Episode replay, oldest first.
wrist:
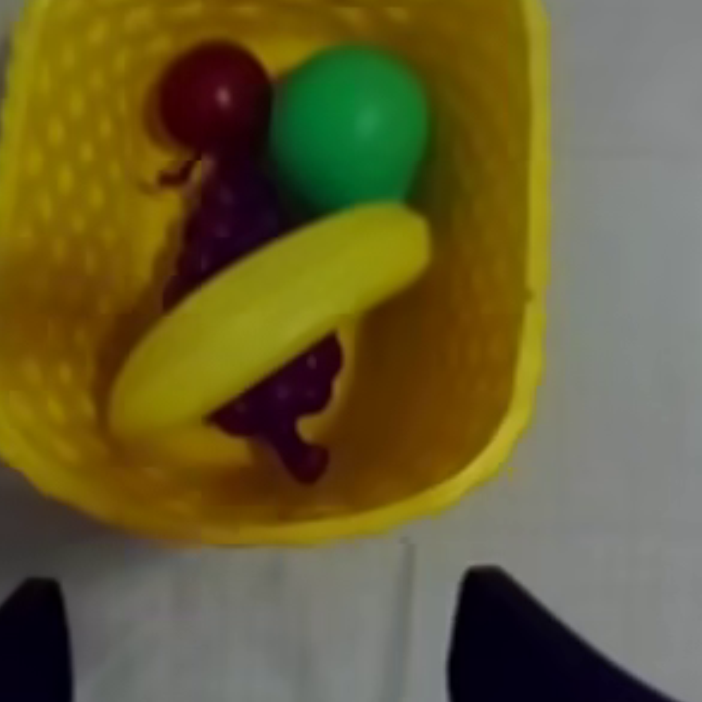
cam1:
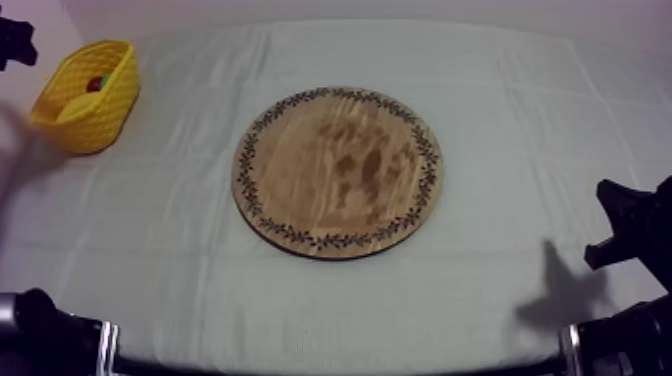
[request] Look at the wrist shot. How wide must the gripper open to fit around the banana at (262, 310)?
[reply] 3.8 cm
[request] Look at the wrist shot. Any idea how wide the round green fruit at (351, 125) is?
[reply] 6.1 cm
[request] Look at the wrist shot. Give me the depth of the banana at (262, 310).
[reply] 31.5 cm
